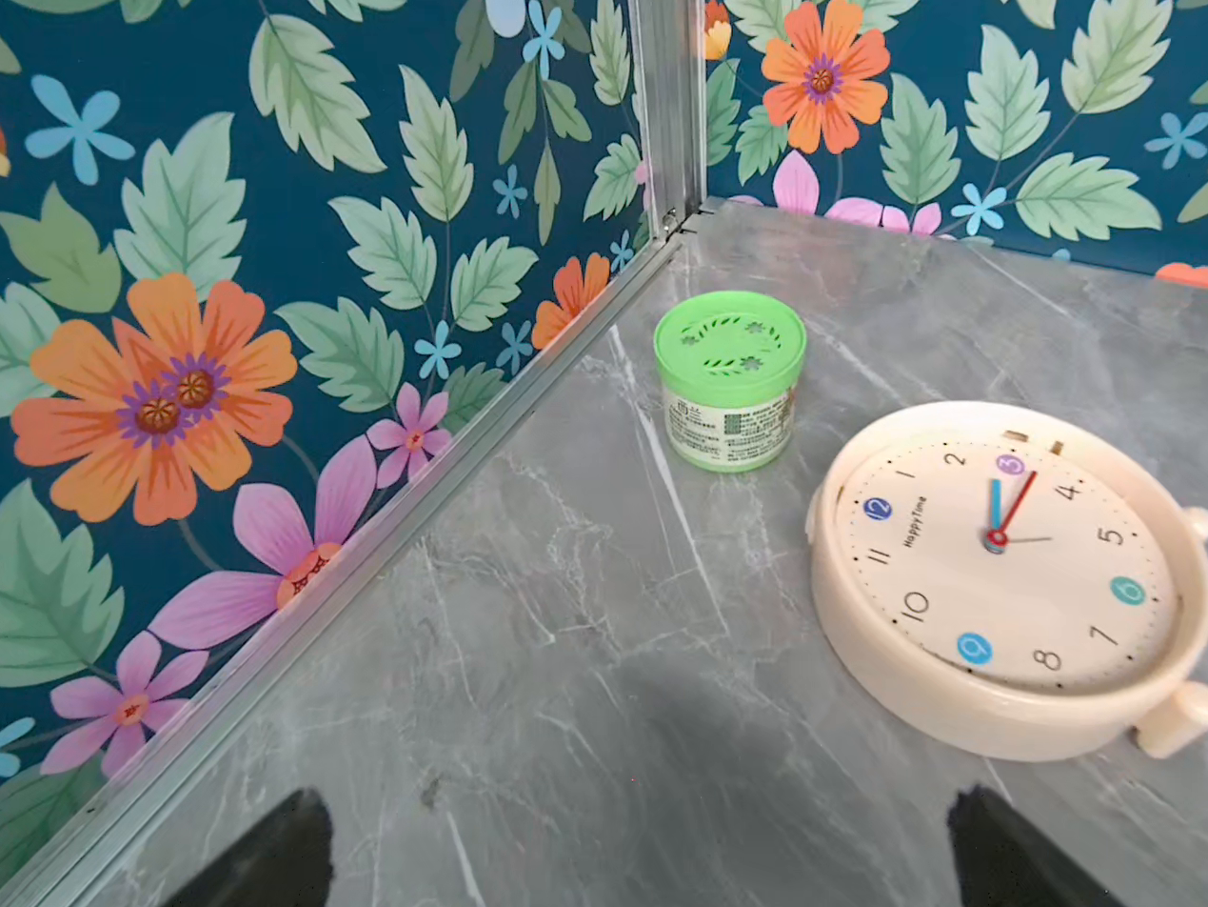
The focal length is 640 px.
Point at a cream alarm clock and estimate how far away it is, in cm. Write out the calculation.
Position in the image: (1008, 574)
Edge pixels: (1008, 405), (1020, 761)
Size in pixels = sqrt((1020 - 1008)**2 + (761 - 405)**2) = 356 px
Real size ~ 12.7 cm
Depth = focal length * real size / size in pixels = 640 * 12.7 / 356 = 22.8 cm
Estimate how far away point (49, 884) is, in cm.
23.4
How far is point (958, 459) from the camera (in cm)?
25.8
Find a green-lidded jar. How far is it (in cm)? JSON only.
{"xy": [729, 379], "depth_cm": 27.5}
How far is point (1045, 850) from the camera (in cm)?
7.8
